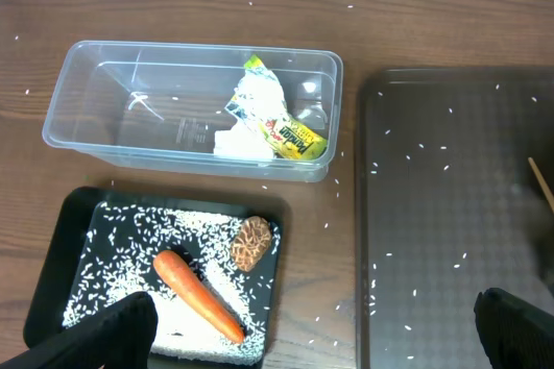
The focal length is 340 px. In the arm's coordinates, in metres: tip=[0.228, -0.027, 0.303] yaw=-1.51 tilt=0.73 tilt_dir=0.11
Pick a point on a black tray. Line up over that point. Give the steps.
Black tray: pixel (67, 245)
Where the gripper would land: (326, 288)
Offset right in the picture ≈ -0.316 m
Offset up in the picture ≈ 0.045 m
Picture right, in the arm's axes = (cos(yaw), sin(yaw)) = (cos(-1.51), sin(-1.51)) = (0.061, -0.998)
Picture up, in the arm's axes = (-sin(yaw), cos(yaw)) = (0.998, 0.061)
Move = offset right × picture right + offset up × picture up = -0.316 × (0.061, -0.998) + 0.045 × (0.998, 0.061) = (0.026, 0.318) m
Goal = tip + move = (0.228, -0.027) + (0.026, 0.318) = (0.254, 0.291) m
Distance to move = √(0.026² + 0.318²) = 0.319 m
Lined up before the move (within 0.02 m)? 0.319 ≥ 0.02, so no
